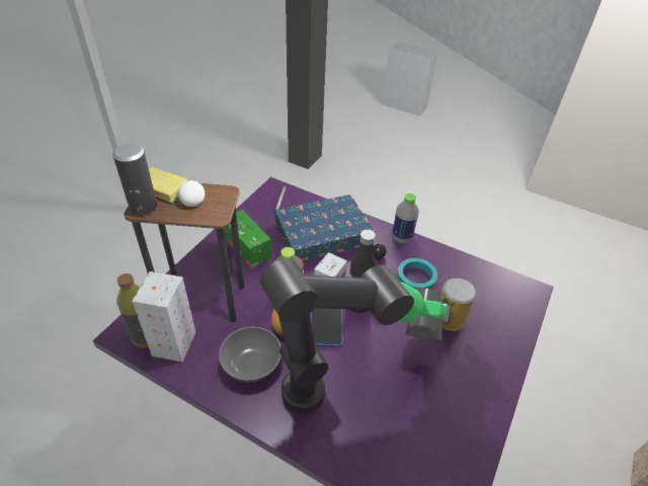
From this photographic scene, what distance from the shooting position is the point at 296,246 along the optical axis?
128.0 cm

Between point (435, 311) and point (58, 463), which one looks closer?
point (435, 311)

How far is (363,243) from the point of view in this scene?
1.061 meters

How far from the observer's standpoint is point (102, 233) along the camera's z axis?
2.417m

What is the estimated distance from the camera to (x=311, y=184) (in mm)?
2746

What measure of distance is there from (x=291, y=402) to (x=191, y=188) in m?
0.460

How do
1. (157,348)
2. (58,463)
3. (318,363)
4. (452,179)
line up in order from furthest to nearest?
1. (452,179)
2. (58,463)
3. (157,348)
4. (318,363)

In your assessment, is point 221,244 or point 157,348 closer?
point 221,244

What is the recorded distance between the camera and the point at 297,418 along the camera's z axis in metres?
1.007

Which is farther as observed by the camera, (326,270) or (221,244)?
(326,270)

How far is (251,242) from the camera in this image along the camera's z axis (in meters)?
1.258

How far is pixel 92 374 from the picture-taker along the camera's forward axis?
1881 mm

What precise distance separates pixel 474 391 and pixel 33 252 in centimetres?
208.7

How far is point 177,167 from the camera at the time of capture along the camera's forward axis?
2813mm

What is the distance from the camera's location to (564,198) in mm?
2696

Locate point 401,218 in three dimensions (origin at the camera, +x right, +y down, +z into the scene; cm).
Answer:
(20.4, -6.5, 132.3)

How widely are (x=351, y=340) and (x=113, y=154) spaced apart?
24.85 inches

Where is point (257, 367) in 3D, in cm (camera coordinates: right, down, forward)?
(-14.3, 26.7, 108.2)

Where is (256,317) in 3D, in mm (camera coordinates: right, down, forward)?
(-158, 175, 1181)

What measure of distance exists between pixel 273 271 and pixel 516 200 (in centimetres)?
225.2

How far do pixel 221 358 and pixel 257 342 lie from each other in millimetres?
96

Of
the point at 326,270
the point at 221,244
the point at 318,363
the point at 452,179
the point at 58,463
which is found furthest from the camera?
the point at 452,179

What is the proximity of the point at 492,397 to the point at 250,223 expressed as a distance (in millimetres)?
709
